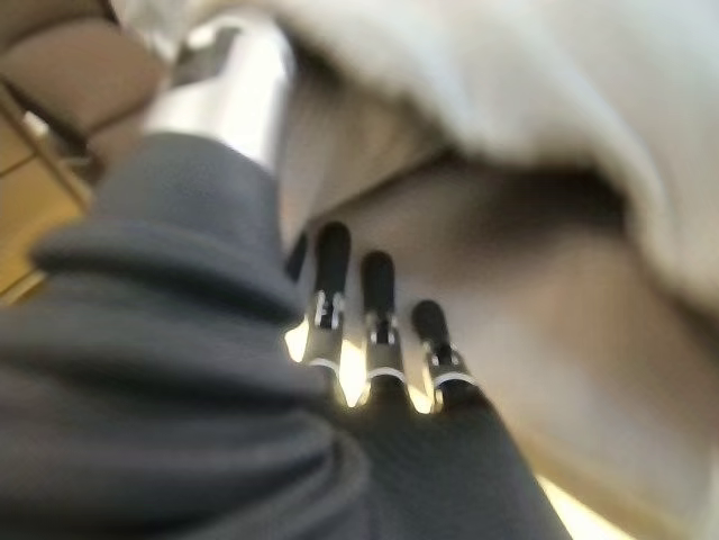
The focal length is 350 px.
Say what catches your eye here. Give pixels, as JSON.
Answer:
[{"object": "duvet", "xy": [539, 101]}]

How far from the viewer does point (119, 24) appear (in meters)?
0.505
